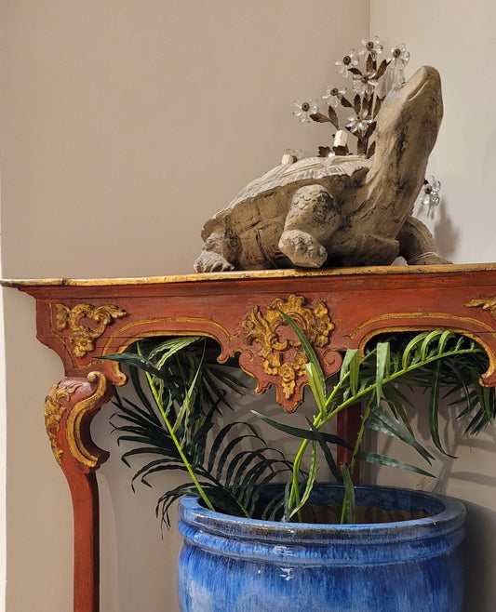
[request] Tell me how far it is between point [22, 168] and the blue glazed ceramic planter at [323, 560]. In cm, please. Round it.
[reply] About 100 centimetres apart.
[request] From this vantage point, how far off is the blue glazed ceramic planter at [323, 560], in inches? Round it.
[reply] 75 inches.
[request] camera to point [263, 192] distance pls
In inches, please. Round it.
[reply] Maybe 84 inches.
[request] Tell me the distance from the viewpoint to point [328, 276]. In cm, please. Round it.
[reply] 201 centimetres.
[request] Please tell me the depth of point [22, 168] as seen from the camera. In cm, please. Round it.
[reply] The depth is 238 centimetres.
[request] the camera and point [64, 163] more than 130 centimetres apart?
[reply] yes
